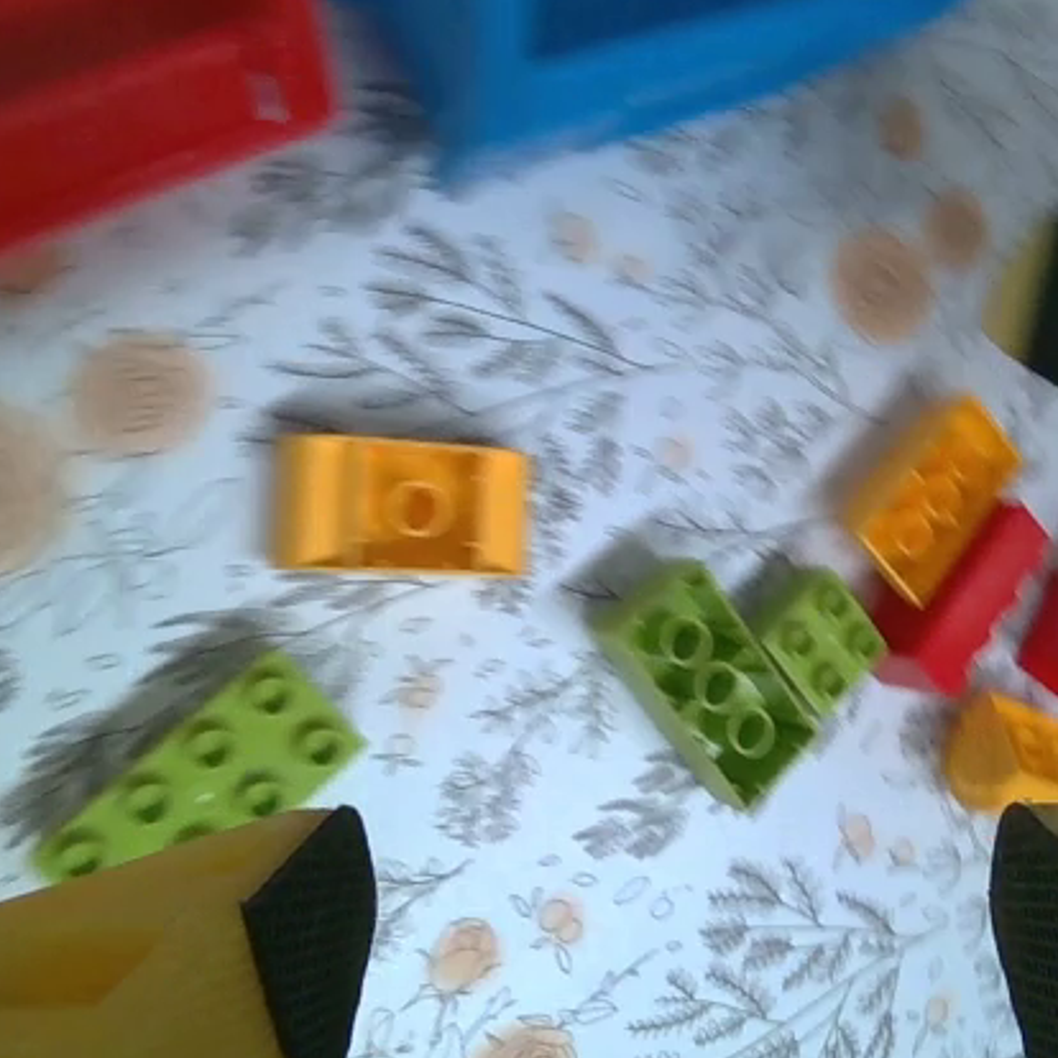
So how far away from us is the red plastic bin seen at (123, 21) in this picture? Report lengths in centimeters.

23.0cm.

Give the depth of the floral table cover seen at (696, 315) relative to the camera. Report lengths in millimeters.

297mm.

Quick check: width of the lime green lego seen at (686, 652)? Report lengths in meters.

0.034m.

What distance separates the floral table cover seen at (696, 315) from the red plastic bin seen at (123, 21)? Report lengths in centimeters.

16.2cm.

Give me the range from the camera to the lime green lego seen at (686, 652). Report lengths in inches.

10.6in.

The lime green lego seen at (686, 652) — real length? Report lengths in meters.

0.066m.

